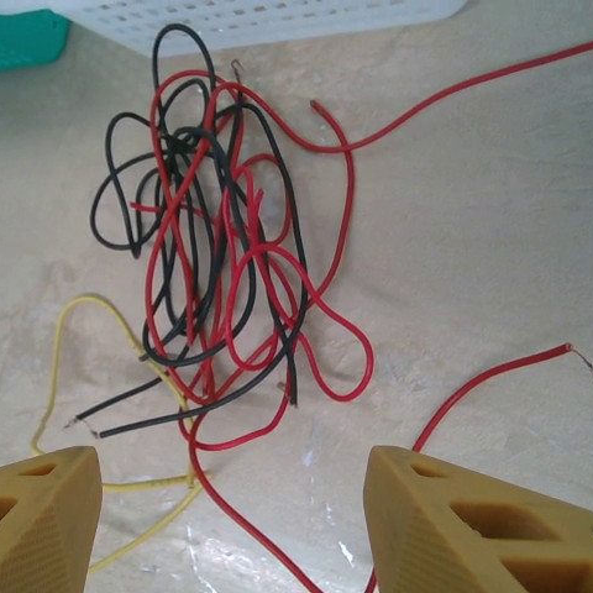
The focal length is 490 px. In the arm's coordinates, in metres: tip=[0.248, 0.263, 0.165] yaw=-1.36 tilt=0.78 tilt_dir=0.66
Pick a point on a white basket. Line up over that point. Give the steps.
White basket: pixel (226, 24)
Going straight down, the gripper lands at: (366, 429)
Error right in the image ≈ -0.051 m
Error up in the image ≈ 0.206 m
Image right, in the arm's axes = (cos(yaw), sin(yaw)) = (cos(-1.36), sin(-1.36)) = (0.209, -0.978)
Image up, in the arm's axes = (-sin(yaw), cos(yaw)) = (0.978, 0.209)
Move = error right × image right + error up × image up = -0.051 × (0.209, -0.978) + 0.206 × (0.978, 0.209) = (0.191, 0.093) m
New position = tip + move = (0.248, 0.263) + (0.191, 0.093) = (0.439, 0.356) m
Distance to move = √(0.191² + 0.093²) = 0.212 m
Already lined up (within 0.02 m)? 0.212 ≥ 0.02, so no
